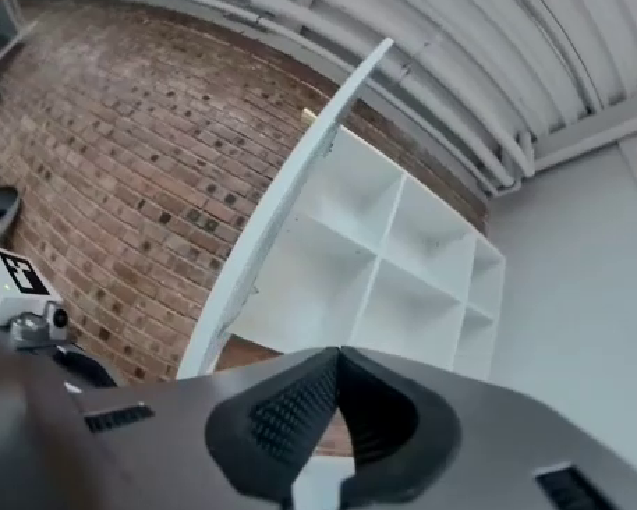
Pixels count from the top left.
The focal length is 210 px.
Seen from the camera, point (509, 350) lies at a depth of 80.0 cm.
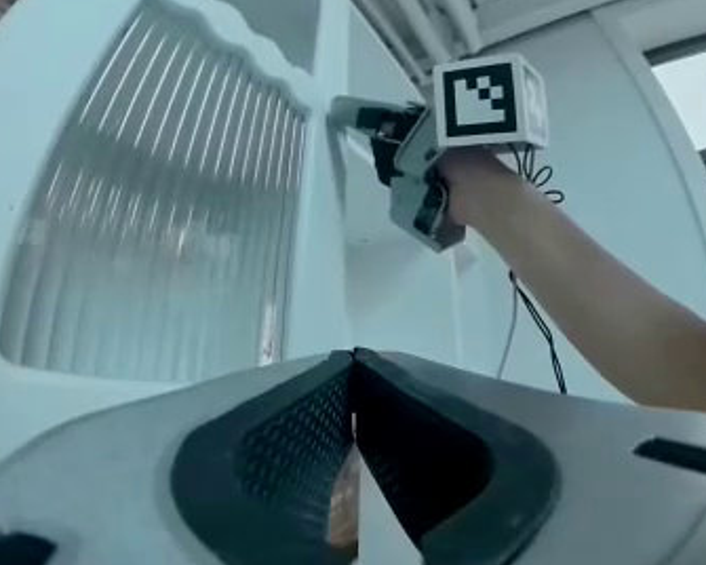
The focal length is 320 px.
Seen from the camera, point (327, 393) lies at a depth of 10.1 cm.
